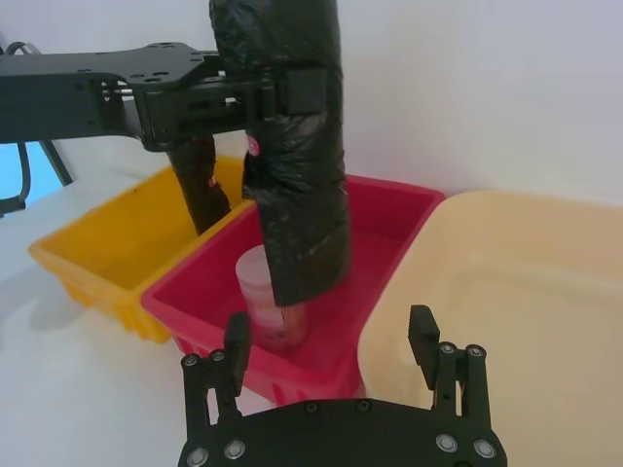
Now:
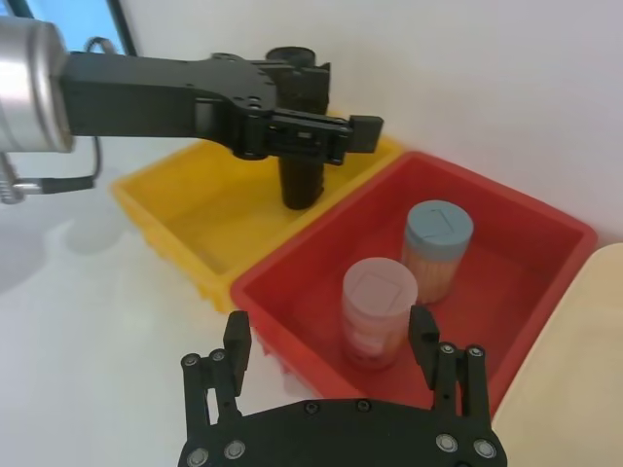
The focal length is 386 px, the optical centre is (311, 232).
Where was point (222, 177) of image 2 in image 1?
[140, 229]
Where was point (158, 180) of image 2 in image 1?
[75, 237]
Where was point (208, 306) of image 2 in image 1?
[134, 335]
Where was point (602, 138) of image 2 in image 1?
[420, 122]
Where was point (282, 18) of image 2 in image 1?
hidden
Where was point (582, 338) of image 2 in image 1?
[459, 282]
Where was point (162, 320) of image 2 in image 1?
[90, 357]
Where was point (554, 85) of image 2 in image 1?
[375, 90]
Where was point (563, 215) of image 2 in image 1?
[418, 188]
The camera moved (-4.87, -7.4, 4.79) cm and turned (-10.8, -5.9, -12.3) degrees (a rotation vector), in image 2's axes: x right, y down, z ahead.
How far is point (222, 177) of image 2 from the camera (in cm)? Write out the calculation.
Same point in image 1: (140, 229)
Lens distortion: small
With the camera's turn undone = (140, 229) rotated by (10.8, 5.9, 12.3) degrees = (194, 125)
Parallax in y = 125 - 177 = -52 px
Pixels from centre = 125 - 232 = -107 px
Depth = (focal length * move down - pixels from centre * move ahead) / parallax = (386 * (-7.4) - (-107) * 4.79) / (-52) = (-2856.4 - (-512.53)) / (-52) = -2343.87 / (-52) = 45.1 cm
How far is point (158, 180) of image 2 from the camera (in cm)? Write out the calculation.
Same point in image 1: (75, 237)
Lens distortion: small
With the camera's turn undone = (75, 237) rotated by (10.8, 5.9, 12.3) degrees = (133, 120)
Parallax in y = 120 - 180 = -60 px
Pixels from centre = 120 - 232 = -112 px
Depth = (focal length * move down - pixels from centre * move ahead) / parallax = (386 * (-7.4) - (-112) * 4.79) / (-60) = (-2856.4 - (-536.48)) / (-60) = -2319.92 / (-60) = 38.7 cm
